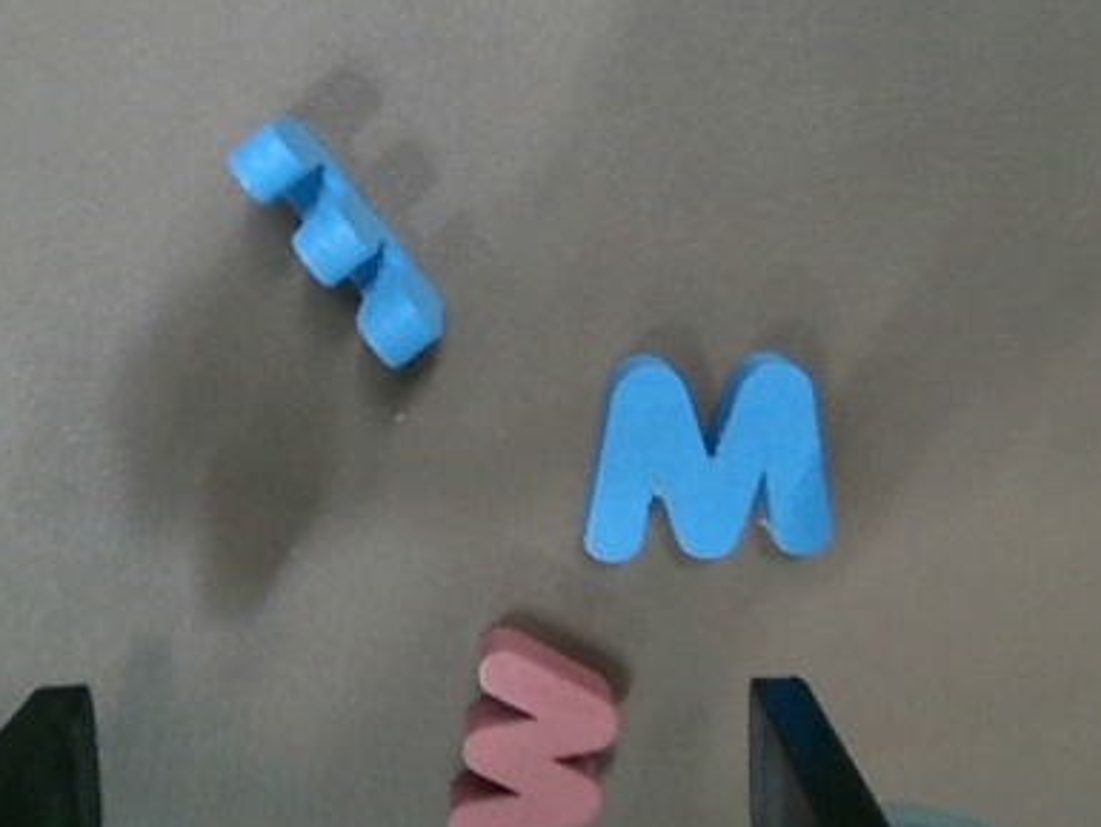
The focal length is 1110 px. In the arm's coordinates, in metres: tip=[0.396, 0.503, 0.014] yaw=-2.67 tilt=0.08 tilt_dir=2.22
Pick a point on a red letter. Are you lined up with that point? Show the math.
Red letter: pixel (536, 739)
Where the gripper would land: (429, 639)
Offset right in the image: about 0.017 m
Offset up in the image: about -0.014 m
Image right, in the arm's axes = (cos(yaw), sin(yaw)) = (cos(-2.67), sin(-2.67)) = (-0.891, -0.454)
Image up, in the arm's axes = (-sin(yaw), cos(yaw)) = (0.454, -0.891)
Move = offset right * image right + offset up * image up = 0.017 * (-0.891, -0.454) + (-0.014) * (0.454, -0.891) = (-0.022, 0.005) m
Target = tip + move = (0.396, 0.503) + (-0.022, 0.005) = (0.374, 0.508) m
Distance to move = sqrt((-0.022)^2 + 0.005^2) = 0.023 m
Lined up (within 0.02 m)? 0.023 >= 0.02, so no
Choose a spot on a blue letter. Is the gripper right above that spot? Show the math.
Blue letter: pixel (336, 241)
Where the gripper would land: (429, 639)
Offset right in the image: about -0.010 m
Offset up in the image: about 0.069 m
Image right, in the arm's axes = (cos(yaw), sin(yaw)) = (cos(-2.67), sin(-2.67)) = (-0.891, -0.454)
Image up, in the arm's axes = (-sin(yaw), cos(yaw)) = (0.454, -0.891)
Move = offset right * image right + offset up * image up = -0.010 * (-0.891, -0.454) + 0.069 * (0.454, -0.891) = (0.040, -0.057) m
Target = tip + move = (0.396, 0.503) + (0.040, -0.057) = (0.436, 0.446) m
Distance to move = sqrt(0.040^2 + (-0.057)^2) = 0.070 m
Lined up (within 0.02 m)? 0.070 >= 0.02, so no
